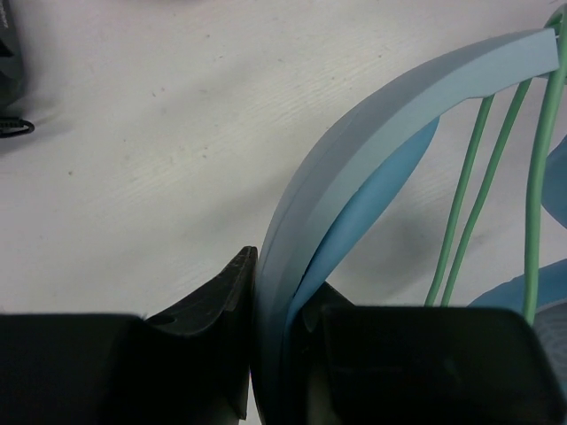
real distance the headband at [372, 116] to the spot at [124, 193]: 0.235 meters
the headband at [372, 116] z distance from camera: 0.080 meters
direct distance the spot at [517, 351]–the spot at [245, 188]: 0.253 meters
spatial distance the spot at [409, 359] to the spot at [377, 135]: 0.055 meters
